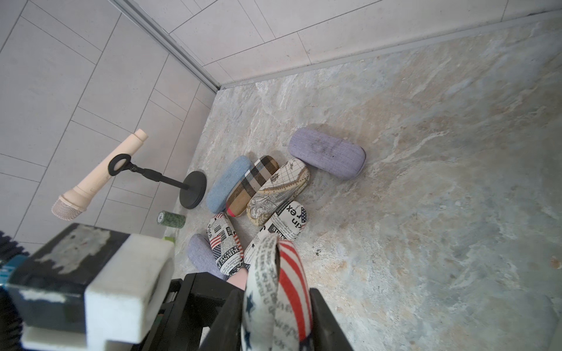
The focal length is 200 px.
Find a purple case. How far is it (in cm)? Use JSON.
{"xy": [325, 151], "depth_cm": 37.2}
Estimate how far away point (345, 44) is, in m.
0.42
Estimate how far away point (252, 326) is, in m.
0.07
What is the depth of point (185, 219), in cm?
63.0
